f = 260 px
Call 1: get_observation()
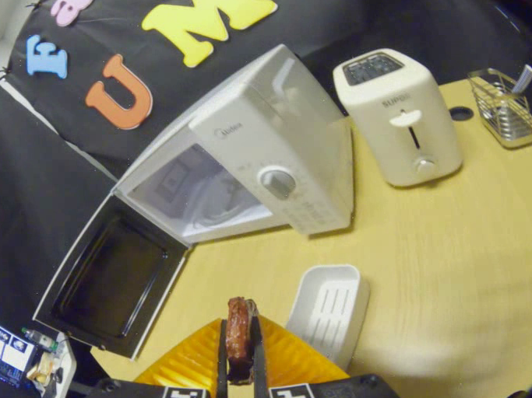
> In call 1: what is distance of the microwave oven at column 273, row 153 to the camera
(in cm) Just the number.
26.3
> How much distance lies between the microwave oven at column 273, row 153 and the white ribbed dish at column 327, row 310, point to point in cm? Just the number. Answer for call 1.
21.4
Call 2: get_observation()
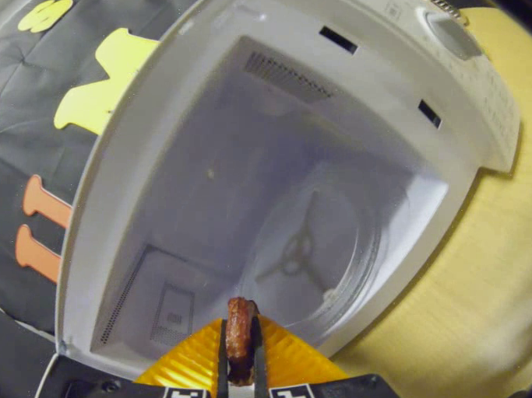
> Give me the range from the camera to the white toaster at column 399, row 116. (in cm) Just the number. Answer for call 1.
24.6
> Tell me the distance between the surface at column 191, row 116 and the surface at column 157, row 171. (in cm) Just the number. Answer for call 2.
3.6
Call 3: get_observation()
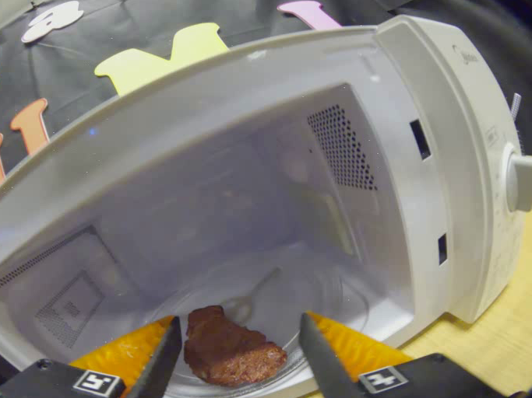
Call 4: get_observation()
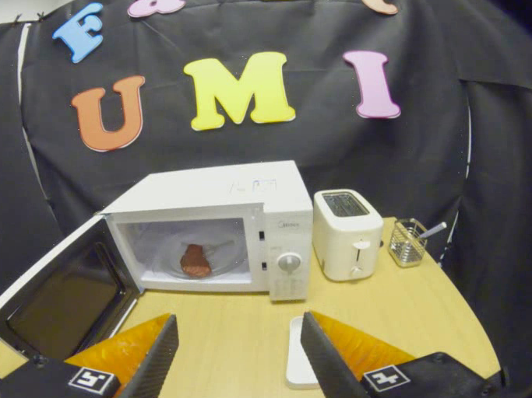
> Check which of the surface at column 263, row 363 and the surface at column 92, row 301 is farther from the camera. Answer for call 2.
surface at column 92, row 301
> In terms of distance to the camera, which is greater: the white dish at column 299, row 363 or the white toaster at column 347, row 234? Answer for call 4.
white toaster
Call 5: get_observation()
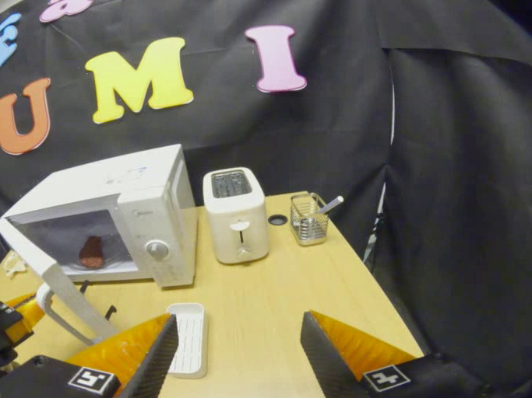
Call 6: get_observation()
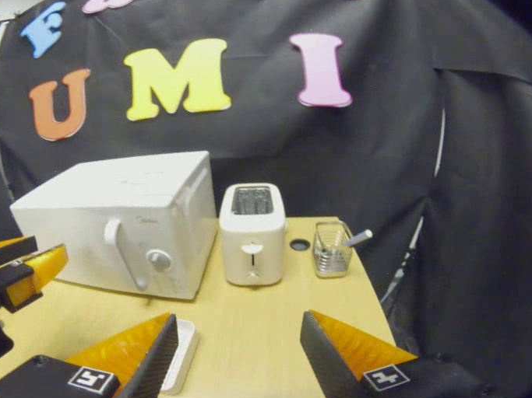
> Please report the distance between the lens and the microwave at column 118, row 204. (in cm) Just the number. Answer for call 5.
35.8
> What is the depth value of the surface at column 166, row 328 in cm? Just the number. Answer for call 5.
10.8
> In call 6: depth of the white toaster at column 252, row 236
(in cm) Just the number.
44.8
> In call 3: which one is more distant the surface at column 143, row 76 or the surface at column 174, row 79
surface at column 143, row 76
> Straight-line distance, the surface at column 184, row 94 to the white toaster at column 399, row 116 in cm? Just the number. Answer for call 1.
68.8
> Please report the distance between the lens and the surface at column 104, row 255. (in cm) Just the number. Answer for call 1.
42.7
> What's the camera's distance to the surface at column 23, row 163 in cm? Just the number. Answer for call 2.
44.7
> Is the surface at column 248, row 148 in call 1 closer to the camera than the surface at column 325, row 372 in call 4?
No.
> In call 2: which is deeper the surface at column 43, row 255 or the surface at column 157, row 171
surface at column 43, row 255
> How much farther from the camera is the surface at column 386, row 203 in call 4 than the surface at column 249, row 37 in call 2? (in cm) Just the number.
79.5
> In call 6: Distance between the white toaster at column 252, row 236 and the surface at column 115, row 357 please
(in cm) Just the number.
37.7
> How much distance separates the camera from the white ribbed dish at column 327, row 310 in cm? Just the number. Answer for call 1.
26.4
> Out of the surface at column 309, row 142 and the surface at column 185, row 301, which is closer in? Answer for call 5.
surface at column 185, row 301
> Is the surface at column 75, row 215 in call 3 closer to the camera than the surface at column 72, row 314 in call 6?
Yes.
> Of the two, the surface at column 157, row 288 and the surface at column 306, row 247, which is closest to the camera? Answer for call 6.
surface at column 157, row 288
